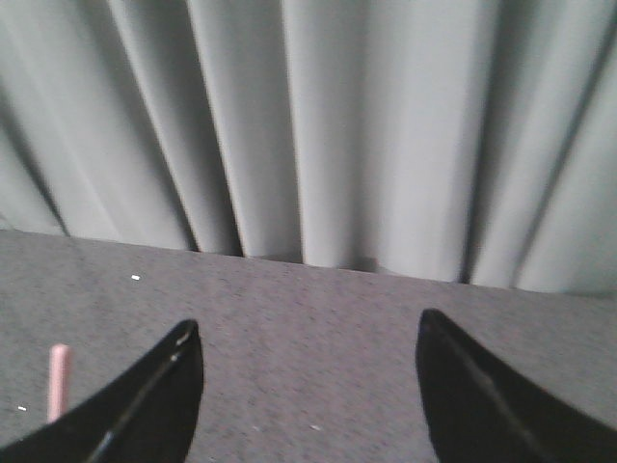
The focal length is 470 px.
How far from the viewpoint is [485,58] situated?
390 mm

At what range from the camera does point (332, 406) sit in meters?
0.431

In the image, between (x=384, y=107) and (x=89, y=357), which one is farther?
(x=89, y=357)

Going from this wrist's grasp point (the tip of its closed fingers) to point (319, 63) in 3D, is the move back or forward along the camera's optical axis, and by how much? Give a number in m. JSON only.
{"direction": "forward", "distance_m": 0.307}

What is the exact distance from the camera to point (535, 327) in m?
0.473

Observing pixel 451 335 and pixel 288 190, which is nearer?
pixel 451 335

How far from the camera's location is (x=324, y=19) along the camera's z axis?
1.319 feet

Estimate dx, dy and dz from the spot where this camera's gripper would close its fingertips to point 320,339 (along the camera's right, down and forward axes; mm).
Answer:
(13, 91, 375)

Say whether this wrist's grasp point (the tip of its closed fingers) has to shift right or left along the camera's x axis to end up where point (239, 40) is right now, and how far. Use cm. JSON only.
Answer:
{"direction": "left", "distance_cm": 6.5}

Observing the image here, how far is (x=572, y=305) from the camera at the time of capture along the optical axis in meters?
0.489

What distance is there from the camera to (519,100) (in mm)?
410

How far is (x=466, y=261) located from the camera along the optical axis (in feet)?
1.767

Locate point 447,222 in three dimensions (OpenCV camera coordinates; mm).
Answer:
(146, 2, 488)

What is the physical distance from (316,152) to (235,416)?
0.857 ft

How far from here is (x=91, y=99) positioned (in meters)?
0.511

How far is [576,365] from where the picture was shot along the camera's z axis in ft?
1.432

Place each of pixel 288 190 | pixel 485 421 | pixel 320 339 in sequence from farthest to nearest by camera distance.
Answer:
pixel 288 190
pixel 320 339
pixel 485 421

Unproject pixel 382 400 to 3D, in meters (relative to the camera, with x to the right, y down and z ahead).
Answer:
(0.069, 0.162, 0.430)

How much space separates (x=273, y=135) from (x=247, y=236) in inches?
5.61

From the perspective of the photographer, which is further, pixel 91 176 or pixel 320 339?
pixel 91 176

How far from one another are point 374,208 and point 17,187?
0.474 metres

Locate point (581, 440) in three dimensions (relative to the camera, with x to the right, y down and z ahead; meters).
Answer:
(0.037, 0.029, 0.063)

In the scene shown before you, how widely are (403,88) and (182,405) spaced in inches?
15.27

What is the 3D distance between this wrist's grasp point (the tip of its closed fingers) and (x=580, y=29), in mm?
350

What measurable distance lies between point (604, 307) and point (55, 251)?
0.673 meters

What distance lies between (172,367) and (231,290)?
477 millimetres

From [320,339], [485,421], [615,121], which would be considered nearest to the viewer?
[485,421]
